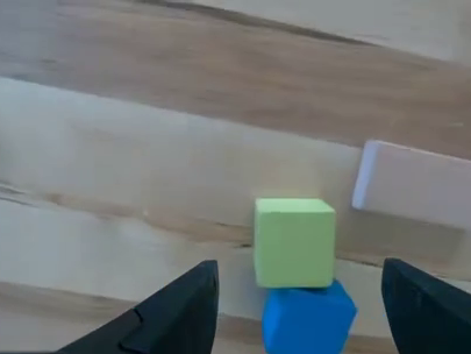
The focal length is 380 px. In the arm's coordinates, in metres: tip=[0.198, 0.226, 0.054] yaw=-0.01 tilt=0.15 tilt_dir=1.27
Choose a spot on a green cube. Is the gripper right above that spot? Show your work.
Green cube: pixel (294, 242)
Going straight down, the gripper lands at: (292, 241)
Gap right in the image ≈ 0.001 m
Gap up in the image ≈ -0.001 m
Image right, in the arm's axes = (cos(yaw), sin(yaw)) = (cos(-0.01), sin(-0.01)) = (1.000, -0.010)
Image up, in the arm's axes = (-sin(yaw), cos(yaw)) = (0.010, 1.000)
Move = gap right × image right + gap up × image up = 0.001 × (1.000, -0.010) + (-0.001) × (0.010, 1.000) = (0.001, -0.001) m
Target = tip + move = (0.198, 0.226) + (0.001, -0.001) = (0.199, 0.225) m
Distance to move = √(0.001² + (-0.001)²) = 0.001 m
Lined up (within 0.02 m)? 0.001 < 0.02, so yes
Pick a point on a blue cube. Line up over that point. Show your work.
Blue cube: pixel (309, 323)
Going straight down, the gripper lands at: (292, 241)
Gap right in the image ≈ 0.007 m
Gap up in the image ≈ -0.033 m
Image right, in the arm's axes = (cos(yaw), sin(yaw)) = (cos(-0.01), sin(-0.01)) = (1.000, -0.010)
Image up, in the arm's axes = (-sin(yaw), cos(yaw)) = (0.010, 1.000)
Move = gap right × image right + gap up × image up = 0.007 × (1.000, -0.010) + (-0.033) × (0.010, 1.000) = (0.007, -0.033) m
Target = tip + move = (0.198, 0.226) + (0.007, -0.033) = (0.205, 0.193) m
Distance to move = √(0.007² + (-0.033)²) = 0.034 m
Lined up to begin with (within 0.02 m)? 0.034 ≥ 0.02, so no
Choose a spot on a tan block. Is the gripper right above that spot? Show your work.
Tan block: pixel (430, 184)
Going straight down, the gripper lands at: (292, 241)
Gap right in the image ≈ 0.061 m
Gap up in the image ≈ 0.019 m
Image right, in the arm's axes = (cos(yaw), sin(yaw)) = (cos(-0.01), sin(-0.01)) = (1.000, -0.010)
Image up, in the arm's axes = (-sin(yaw), cos(yaw)) = (0.010, 1.000)
Move = gap right × image right + gap up × image up = 0.061 × (1.000, -0.010) + 0.019 × (0.010, 1.000) = (0.061, 0.018) m
Target = tip + move = (0.198, 0.226) + (0.061, 0.018) = (0.259, 0.244) m
Distance to move = √(0.061² + 0.018²) = 0.064 m
Lined up (within 0.02 m)? 0.064 ≥ 0.02, so no
